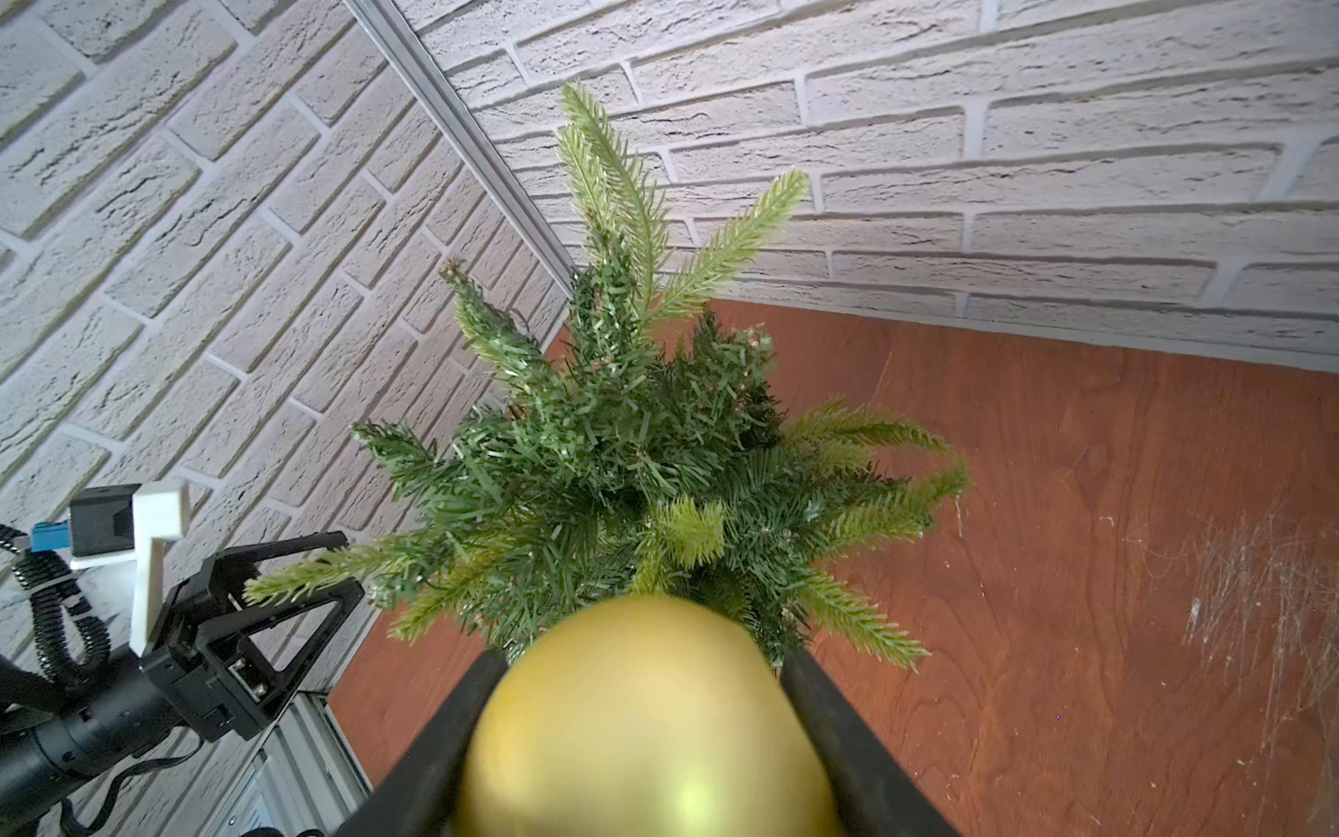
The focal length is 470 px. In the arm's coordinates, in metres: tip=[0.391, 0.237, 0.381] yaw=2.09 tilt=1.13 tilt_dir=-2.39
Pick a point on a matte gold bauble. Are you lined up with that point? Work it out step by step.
Matte gold bauble: pixel (644, 725)
Where the gripper would land if it went straight down: (651, 679)
Gap right in the image ≈ 0.013 m
Gap up in the image ≈ -0.010 m
Image right, in the arm's axes = (cos(yaw), sin(yaw)) = (cos(2.09), sin(2.09)) = (-0.496, 0.868)
Image up, in the arm's axes = (-sin(yaw), cos(yaw)) = (-0.868, -0.496)
Move = gap right * image right + gap up * image up = 0.013 * (-0.496, 0.868) + (-0.010) * (-0.868, -0.496) = (0.002, 0.016) m
New position = tip + move = (0.391, 0.237) + (0.002, 0.016) = (0.393, 0.253) m
Distance to move = sqrt(0.002^2 + 0.016^2) = 0.016 m
Lined up (within 0.02 m)? 0.016 < 0.02, so yes
